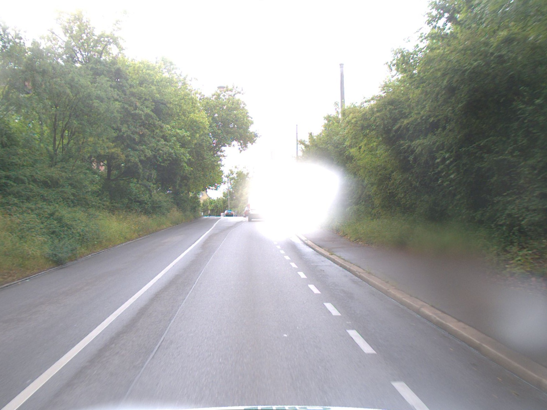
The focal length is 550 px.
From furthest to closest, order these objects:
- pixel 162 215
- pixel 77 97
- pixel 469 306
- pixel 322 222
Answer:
pixel 162 215 > pixel 322 222 > pixel 77 97 > pixel 469 306

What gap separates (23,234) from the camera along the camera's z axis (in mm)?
15019

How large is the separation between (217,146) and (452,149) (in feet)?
177

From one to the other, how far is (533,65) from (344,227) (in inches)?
667

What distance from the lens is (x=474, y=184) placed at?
12.3 metres

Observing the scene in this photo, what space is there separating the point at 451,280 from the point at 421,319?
2.83 m

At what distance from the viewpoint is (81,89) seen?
20607 millimetres

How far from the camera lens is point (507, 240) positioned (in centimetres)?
1161

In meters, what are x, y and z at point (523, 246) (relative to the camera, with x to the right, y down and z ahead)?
(4.88, 0.78, 10.90)

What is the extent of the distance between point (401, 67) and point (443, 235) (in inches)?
150

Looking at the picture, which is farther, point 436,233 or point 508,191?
point 436,233

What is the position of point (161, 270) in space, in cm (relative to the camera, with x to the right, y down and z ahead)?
(-268, 149, 1317)

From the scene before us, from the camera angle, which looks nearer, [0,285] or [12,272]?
[0,285]

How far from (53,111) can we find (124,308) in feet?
48.0

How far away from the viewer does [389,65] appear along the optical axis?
41.1 ft

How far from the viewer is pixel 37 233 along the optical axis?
15.8 m

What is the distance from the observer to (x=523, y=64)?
910 cm

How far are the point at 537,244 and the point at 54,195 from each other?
50.0 feet

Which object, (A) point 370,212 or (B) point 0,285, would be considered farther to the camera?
(A) point 370,212

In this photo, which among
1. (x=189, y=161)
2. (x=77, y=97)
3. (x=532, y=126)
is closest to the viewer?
(x=532, y=126)

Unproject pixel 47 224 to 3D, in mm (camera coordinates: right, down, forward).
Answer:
(-7032, 597, 17000)

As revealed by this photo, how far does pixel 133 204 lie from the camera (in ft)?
118

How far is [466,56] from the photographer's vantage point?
384 inches
